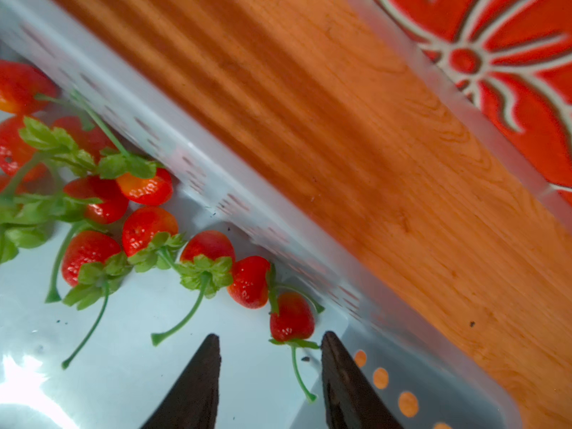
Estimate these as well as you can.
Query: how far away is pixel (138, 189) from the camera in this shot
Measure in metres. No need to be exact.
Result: 0.11 m
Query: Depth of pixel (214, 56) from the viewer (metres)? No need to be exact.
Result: 0.13 m
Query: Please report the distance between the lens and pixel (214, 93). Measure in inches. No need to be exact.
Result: 5 in
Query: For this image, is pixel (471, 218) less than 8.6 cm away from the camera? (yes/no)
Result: no
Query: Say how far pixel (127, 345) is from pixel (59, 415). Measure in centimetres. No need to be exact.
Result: 4 cm
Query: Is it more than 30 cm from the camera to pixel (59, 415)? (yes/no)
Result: no
